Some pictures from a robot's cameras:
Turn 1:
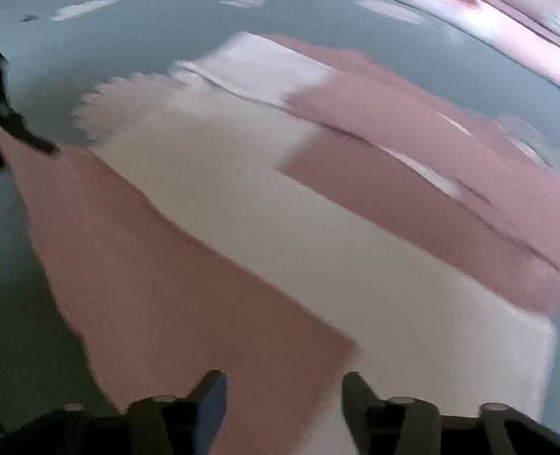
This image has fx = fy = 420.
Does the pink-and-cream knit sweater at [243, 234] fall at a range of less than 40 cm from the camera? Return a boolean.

true

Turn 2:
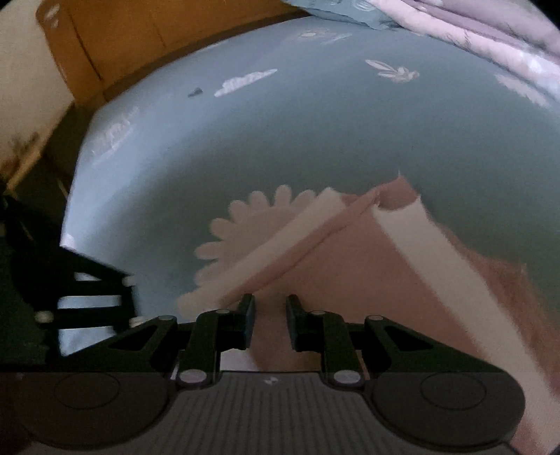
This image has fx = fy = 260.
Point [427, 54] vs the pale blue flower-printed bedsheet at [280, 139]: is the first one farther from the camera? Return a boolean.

true

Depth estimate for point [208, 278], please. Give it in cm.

20.2 cm

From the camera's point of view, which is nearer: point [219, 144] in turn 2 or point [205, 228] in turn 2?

point [205, 228] in turn 2

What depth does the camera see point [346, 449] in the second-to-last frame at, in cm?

21.9 cm

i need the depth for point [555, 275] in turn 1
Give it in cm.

32.7 cm

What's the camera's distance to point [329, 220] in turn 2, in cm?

17.7 cm

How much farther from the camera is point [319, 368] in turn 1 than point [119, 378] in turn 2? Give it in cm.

20.1 cm

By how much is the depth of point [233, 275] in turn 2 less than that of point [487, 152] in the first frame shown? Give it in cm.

23.6 cm

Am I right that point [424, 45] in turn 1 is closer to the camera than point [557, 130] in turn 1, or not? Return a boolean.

false

